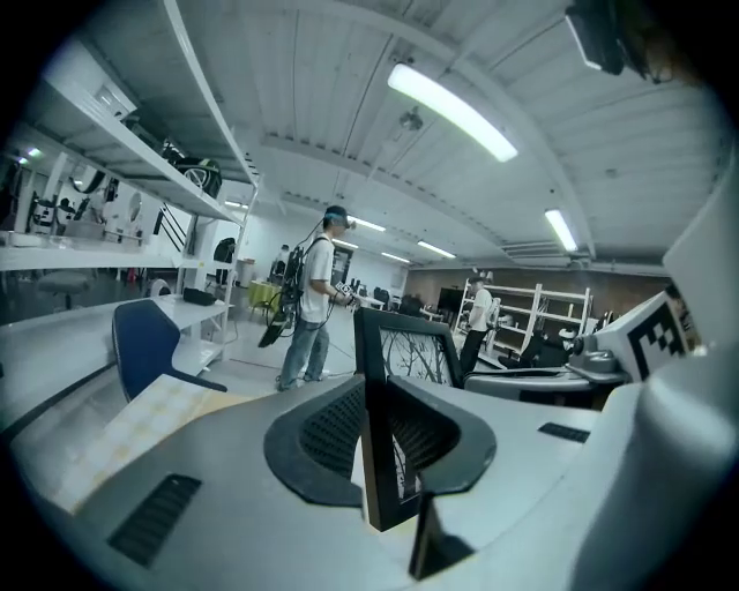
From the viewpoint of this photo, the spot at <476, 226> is 3.1 meters away.
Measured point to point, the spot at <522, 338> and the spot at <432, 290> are 2.8 meters apart.
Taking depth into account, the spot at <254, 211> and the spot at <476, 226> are 5.8 meters apart.
